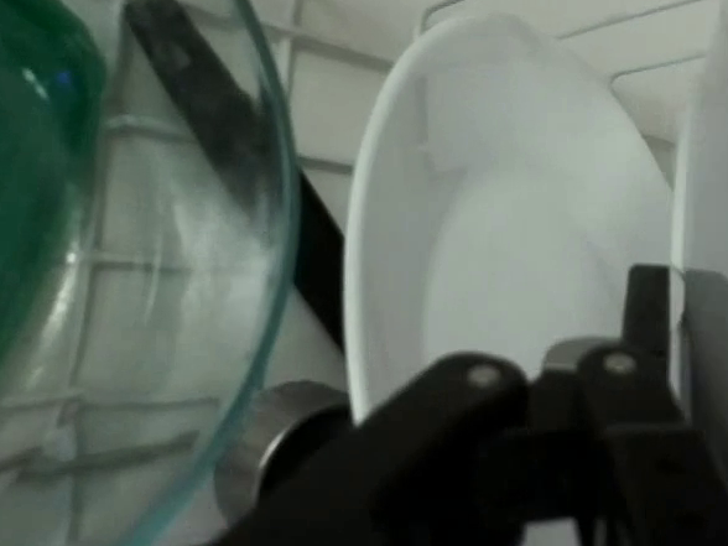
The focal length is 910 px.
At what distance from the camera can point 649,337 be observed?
137 millimetres

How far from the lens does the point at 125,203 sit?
0.726ft

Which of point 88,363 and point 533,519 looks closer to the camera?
point 533,519

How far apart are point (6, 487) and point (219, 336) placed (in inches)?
2.18

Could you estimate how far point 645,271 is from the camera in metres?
0.16

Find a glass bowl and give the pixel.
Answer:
(284, 196)

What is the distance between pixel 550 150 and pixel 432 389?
168 mm

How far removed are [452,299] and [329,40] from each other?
3.15 inches

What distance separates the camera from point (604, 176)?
0.29m

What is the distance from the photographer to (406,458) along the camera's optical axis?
0.348 ft

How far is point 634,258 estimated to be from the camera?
0.29m

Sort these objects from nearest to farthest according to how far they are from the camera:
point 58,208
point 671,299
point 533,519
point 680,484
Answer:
point 680,484, point 533,519, point 671,299, point 58,208

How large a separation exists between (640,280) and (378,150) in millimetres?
63

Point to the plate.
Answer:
[726, 171]

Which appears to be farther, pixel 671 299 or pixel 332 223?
pixel 332 223

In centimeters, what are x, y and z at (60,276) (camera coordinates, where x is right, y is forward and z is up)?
(-6.4, 21.0, 0.0)

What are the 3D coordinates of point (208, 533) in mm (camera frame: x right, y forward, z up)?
(-37, 238, -64)

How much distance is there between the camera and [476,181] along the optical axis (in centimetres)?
24.2

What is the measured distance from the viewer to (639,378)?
4.71 inches
